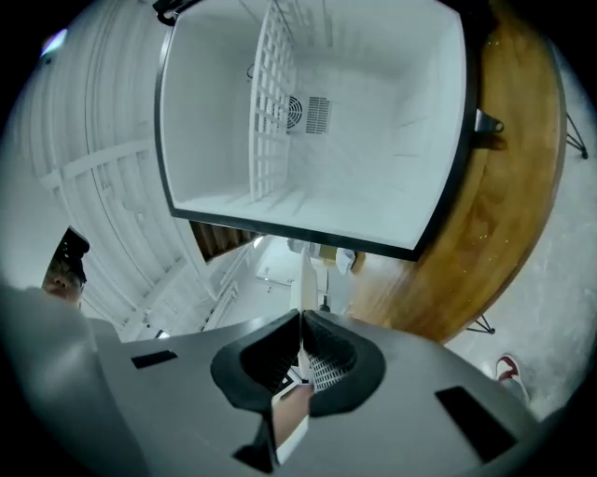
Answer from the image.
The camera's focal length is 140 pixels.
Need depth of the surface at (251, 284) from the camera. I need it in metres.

Approx. 3.994 metres

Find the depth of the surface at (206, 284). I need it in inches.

Approx. 103.2 inches

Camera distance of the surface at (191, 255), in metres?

Approx. 2.149 metres

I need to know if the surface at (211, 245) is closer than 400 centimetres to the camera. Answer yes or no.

Yes

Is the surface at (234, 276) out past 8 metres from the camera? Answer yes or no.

No

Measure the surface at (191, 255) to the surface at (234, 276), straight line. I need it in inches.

Approx. 67.9 inches

